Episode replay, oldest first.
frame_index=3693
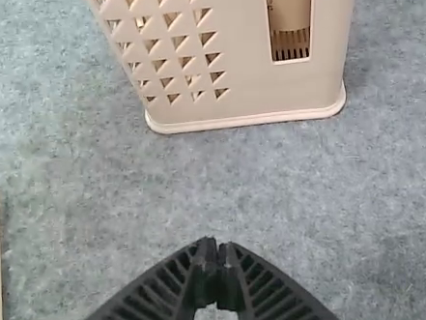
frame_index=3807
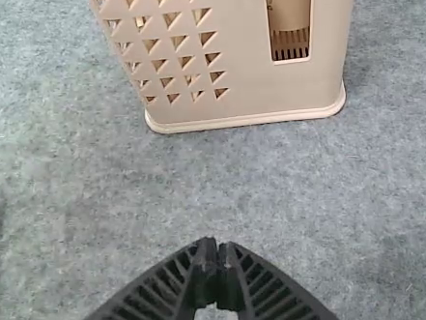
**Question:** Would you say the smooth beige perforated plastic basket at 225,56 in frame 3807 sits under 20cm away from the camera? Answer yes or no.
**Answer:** No.

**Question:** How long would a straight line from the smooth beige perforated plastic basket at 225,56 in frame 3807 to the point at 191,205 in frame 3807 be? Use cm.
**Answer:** Estimated: 9.5cm.

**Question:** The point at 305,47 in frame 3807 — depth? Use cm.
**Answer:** 25.5cm, roughly.

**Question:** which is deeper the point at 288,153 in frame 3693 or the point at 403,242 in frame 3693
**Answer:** The more distant is the point at 288,153 in frame 3693.

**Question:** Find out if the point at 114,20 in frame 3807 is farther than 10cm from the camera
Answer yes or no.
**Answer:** Yes.

